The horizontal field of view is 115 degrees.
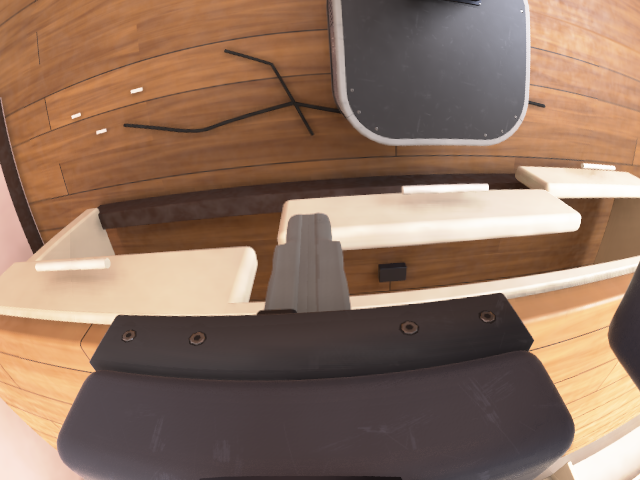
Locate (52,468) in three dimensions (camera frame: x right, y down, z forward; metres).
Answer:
(-1.163, 0.994, 0.767)

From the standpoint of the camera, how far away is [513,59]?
0.56 metres

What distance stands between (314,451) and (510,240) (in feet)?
4.24

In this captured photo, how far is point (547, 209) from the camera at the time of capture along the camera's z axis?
0.54 metres

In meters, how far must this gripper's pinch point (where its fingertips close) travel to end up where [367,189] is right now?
0.74

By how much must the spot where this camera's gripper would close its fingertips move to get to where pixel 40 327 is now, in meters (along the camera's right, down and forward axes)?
(-0.414, 0.136, 0.170)

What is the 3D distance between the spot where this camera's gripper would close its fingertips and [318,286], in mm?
62

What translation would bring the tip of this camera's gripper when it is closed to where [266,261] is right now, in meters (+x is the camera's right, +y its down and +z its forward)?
(-0.184, 0.081, 0.946)

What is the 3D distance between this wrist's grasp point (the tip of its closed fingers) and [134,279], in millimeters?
383

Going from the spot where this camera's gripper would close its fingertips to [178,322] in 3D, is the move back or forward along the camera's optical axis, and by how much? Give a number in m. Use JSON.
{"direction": "back", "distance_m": 0.088}

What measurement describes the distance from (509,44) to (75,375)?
1.06 m

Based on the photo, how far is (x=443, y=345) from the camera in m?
0.06

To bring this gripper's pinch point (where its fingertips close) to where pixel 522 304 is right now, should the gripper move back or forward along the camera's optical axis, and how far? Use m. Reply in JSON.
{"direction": "forward", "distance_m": 0.172}

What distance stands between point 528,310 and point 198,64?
37.87 inches

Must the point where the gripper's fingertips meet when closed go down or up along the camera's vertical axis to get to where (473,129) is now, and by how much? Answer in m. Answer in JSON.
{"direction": "up", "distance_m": 0.253}

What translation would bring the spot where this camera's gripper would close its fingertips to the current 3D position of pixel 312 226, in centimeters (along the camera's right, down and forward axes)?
(0.2, -0.2, -1.8)

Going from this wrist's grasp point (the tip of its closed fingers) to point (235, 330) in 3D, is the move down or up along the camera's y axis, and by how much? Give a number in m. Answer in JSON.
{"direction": "down", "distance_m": 0.027}

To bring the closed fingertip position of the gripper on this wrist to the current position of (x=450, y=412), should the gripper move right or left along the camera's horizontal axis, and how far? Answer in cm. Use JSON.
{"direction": "right", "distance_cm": 2.9}

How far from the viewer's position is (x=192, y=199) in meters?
0.90

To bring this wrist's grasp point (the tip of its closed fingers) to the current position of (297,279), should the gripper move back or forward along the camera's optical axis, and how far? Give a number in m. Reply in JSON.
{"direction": "back", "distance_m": 0.054}
